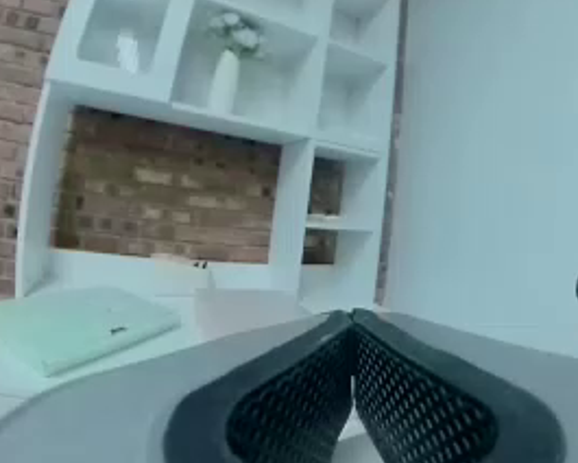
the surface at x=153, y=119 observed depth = 1021 mm.
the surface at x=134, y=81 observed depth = 702 mm.
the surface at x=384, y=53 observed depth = 1024 mm.
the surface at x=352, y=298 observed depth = 1121 mm.
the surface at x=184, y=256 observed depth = 1137 mm.
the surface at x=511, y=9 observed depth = 819 mm.
